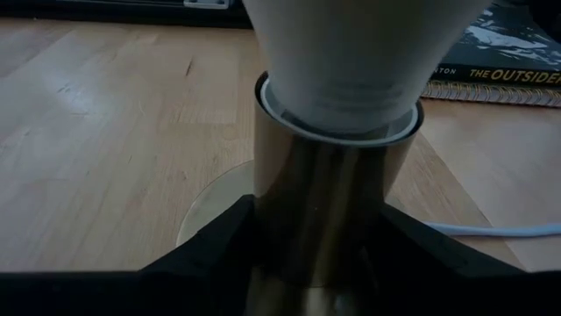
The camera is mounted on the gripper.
As seen in the photo, which lies farther from the camera: the spot at 520,247 or the brass socket located at 329,190? Reply in plain English.
The spot at 520,247 is the farther one.

Estimate the camera's range to the spot at 199,178. [m] Reply in plain English.
It's roughly 0.149 m from the lens.

For the spot at 132,81 and the spot at 356,136, whose distance to the camera is larger? Reply in plain English.
The spot at 132,81 is deeper.

Estimate how far from the lens the spot at 467,40 is. [m] Reply in plain English.
0.273 m, roughly.

Based on this photo, what's the distance between the brass socket located at 329,190 and the spot at 356,136 in m? Reply in plain English.
It comes to 0.015 m.

Say the depth of the spot at 429,106. [m] Reply in plain English.
Approximately 0.229 m.

